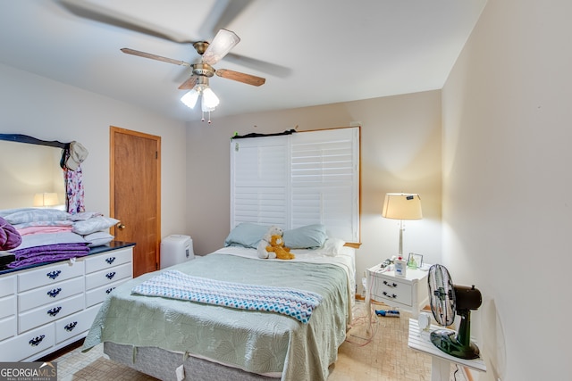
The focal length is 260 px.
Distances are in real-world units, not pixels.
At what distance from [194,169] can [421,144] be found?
3.24m

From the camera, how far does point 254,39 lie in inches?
71.6

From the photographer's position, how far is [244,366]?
1366 millimetres

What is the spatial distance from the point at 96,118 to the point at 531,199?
3.74 m

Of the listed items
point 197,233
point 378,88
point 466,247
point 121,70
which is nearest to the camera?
point 466,247

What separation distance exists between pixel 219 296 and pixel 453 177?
215cm

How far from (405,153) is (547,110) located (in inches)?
79.7

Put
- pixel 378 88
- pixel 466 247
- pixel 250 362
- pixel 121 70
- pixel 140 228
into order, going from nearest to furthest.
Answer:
pixel 250 362, pixel 466 247, pixel 121 70, pixel 378 88, pixel 140 228

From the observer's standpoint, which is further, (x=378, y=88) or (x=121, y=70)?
(x=378, y=88)

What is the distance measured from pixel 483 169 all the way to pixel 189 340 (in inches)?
79.3

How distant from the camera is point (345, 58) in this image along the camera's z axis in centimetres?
209

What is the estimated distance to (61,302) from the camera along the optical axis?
6.74 feet

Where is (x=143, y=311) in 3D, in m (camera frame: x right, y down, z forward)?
(-0.92, 0.79, 1.65)

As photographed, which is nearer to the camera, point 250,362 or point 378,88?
point 250,362

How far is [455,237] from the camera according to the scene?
2189 mm

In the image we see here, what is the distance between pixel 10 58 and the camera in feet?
6.87

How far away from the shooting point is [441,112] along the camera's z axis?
2.72 meters

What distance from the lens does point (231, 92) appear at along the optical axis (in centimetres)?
288

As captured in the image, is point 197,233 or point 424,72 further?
point 197,233

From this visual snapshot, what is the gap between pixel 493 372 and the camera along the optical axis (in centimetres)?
134

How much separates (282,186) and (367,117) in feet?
4.51

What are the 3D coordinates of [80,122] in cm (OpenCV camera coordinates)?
(-221, -73, 275)

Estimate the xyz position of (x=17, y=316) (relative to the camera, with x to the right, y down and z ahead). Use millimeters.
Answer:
(-1891, 887, 1798)
